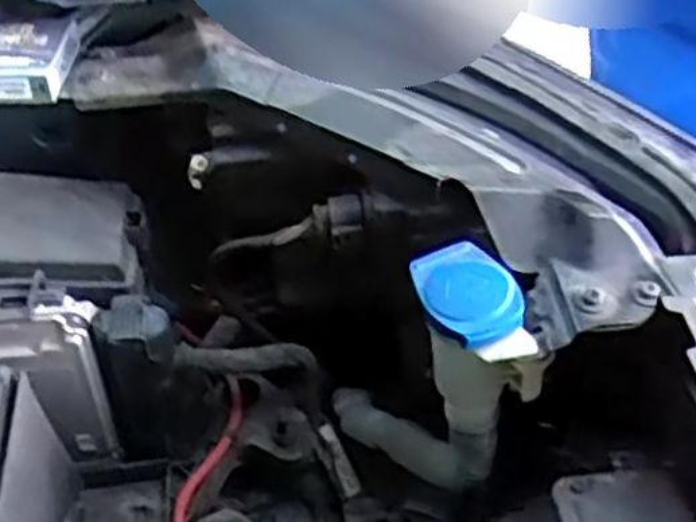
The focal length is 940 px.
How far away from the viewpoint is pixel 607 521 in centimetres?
55.0

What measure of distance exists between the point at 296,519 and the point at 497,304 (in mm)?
356

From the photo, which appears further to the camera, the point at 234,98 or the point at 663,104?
the point at 663,104

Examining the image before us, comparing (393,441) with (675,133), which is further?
(393,441)

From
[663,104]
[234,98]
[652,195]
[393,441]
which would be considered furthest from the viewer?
[663,104]

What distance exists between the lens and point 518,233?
60.3cm

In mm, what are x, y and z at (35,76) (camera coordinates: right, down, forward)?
(-224, -133, 676)

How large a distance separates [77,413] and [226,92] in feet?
0.877

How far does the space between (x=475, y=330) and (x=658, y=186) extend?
0.164 meters

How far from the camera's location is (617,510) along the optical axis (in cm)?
55.5

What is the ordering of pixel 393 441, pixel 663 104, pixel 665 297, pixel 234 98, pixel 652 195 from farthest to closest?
pixel 663 104 > pixel 393 441 > pixel 234 98 > pixel 652 195 > pixel 665 297

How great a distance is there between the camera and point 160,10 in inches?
30.38

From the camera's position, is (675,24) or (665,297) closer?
(665,297)

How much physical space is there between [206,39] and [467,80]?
200 mm

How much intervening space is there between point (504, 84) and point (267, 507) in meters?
0.416

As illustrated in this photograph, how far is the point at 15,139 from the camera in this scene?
764mm

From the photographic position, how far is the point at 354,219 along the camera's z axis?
64.6 centimetres

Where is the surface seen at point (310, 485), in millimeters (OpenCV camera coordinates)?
(-33, 198, 831)

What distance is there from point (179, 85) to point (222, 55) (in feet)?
0.128

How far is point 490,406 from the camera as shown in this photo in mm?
632

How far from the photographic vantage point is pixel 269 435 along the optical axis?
0.754m

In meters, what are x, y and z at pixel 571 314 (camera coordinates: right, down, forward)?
(0.135, 0.032, 0.566)

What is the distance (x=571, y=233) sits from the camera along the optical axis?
597 millimetres
